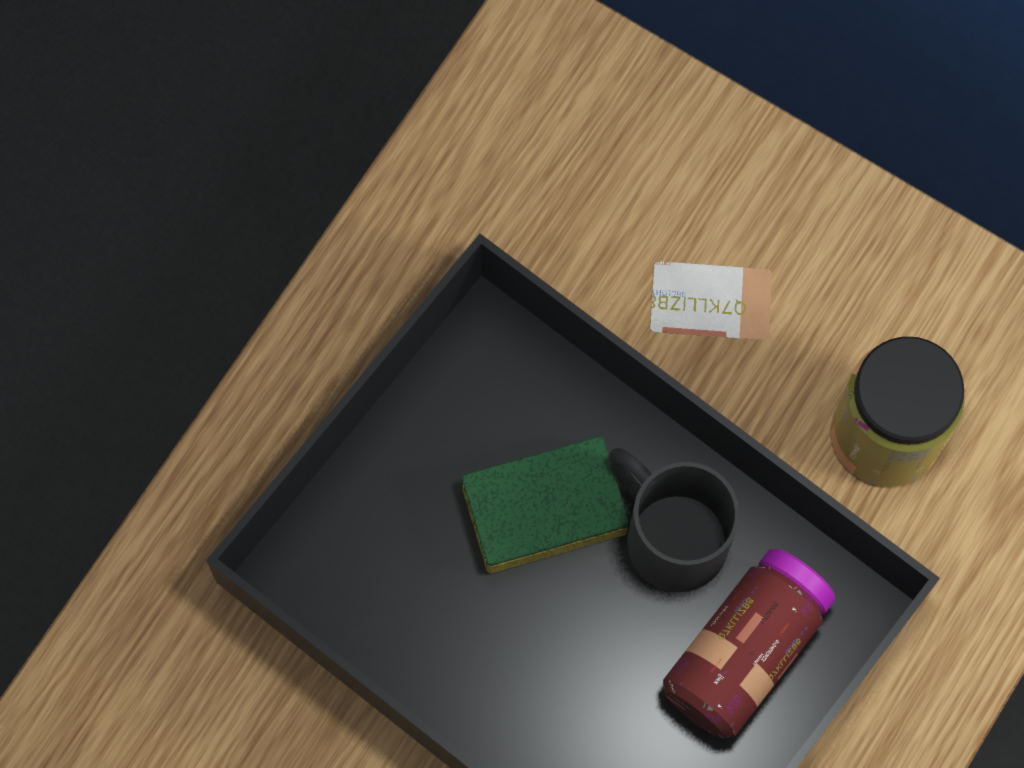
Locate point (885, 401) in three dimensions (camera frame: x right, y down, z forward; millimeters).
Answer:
(252, 12, 1871)

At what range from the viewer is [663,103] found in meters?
2.063

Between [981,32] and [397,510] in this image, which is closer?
[397,510]

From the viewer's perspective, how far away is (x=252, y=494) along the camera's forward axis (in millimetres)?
1978

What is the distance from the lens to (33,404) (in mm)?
2689

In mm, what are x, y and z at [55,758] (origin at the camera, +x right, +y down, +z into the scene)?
(-317, 260, 1926)

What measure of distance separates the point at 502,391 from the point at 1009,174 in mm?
595

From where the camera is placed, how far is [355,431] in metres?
1.989

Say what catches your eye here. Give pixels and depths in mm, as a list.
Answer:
- mug (677, 521): 1967 mm
- sponge (545, 504): 1943 mm

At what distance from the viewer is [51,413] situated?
268.7cm

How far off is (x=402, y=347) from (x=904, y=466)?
36.0 cm

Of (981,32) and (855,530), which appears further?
(981,32)

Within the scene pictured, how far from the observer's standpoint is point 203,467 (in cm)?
198.4

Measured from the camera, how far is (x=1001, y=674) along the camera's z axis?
1.947 m

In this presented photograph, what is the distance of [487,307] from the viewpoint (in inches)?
79.33

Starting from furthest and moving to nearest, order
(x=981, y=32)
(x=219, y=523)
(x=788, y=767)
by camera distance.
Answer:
(x=981, y=32)
(x=219, y=523)
(x=788, y=767)

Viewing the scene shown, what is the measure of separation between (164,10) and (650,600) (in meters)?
1.095

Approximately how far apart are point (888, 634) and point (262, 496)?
0.436m
